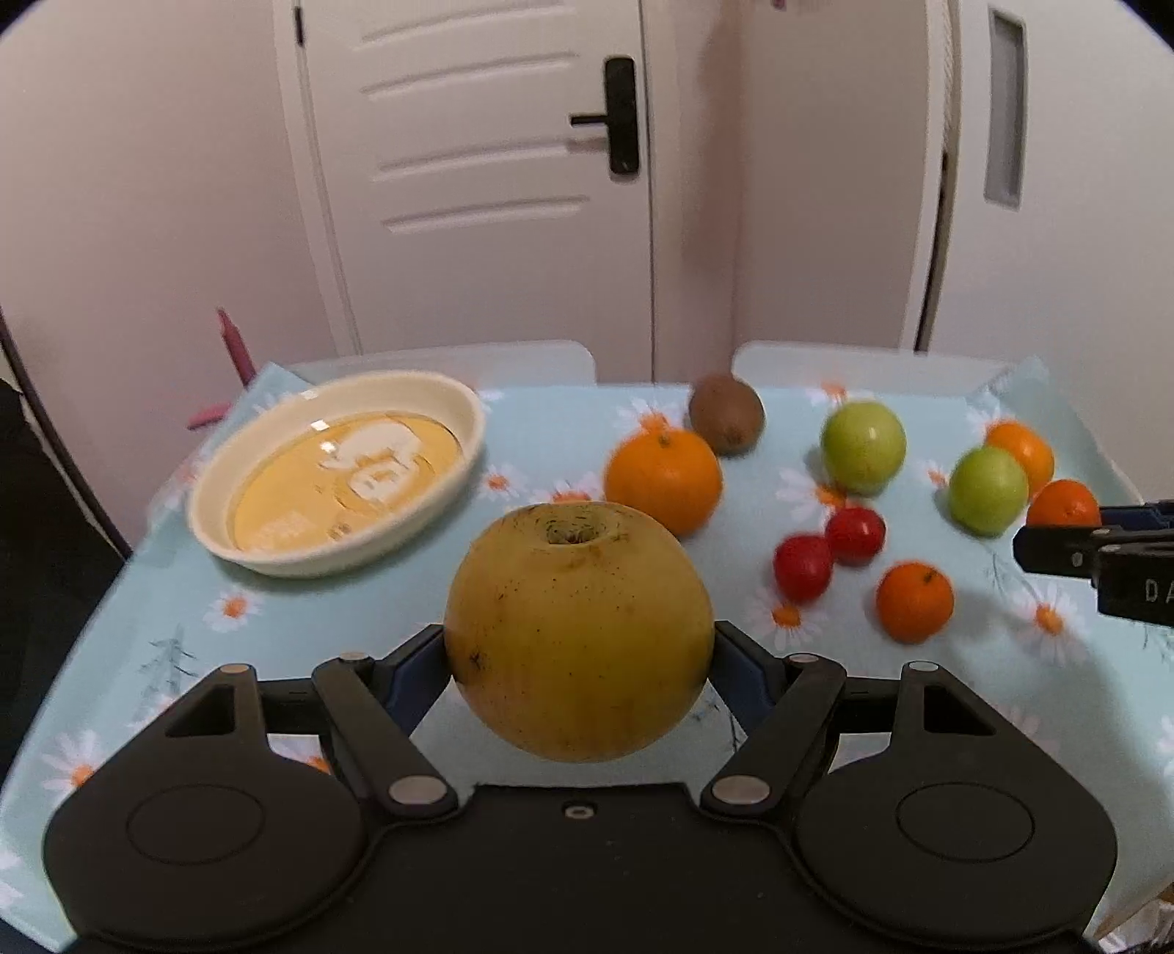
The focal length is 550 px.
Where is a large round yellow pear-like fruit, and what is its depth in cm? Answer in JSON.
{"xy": [580, 614], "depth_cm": 11.4}
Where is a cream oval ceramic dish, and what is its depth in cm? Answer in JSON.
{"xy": [352, 465], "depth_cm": 34.7}
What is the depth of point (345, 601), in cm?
26.4
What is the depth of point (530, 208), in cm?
108.2
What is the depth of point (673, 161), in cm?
98.9
